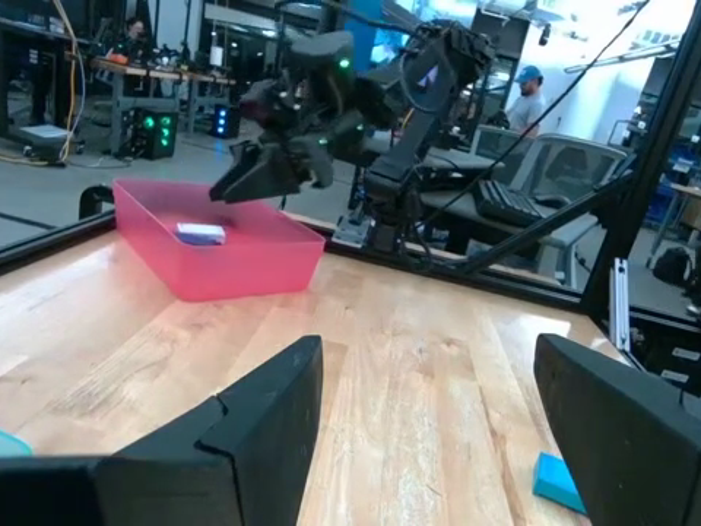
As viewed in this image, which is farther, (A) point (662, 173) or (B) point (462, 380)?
(A) point (662, 173)

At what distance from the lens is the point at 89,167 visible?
397.7cm

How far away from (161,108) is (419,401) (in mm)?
4543

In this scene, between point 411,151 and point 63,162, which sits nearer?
point 411,151

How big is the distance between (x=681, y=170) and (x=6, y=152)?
18.767 ft

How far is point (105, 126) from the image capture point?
4.403m

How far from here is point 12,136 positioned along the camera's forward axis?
3.725 meters

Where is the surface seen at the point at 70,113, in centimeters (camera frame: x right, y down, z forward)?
(-220.8, -118.6, 390.8)

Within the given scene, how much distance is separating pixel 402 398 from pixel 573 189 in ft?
4.415

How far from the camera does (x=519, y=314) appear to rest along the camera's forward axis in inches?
26.85

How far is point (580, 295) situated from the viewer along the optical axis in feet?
2.550

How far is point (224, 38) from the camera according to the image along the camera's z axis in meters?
4.741

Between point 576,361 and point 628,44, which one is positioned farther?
point 628,44

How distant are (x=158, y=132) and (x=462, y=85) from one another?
4208 millimetres

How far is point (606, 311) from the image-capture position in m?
0.722

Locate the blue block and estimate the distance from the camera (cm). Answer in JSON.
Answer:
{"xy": [554, 479], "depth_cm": 34.2}

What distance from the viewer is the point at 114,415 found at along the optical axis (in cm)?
34.2

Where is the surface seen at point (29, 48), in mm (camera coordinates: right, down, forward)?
(-2403, -1610, 3733)
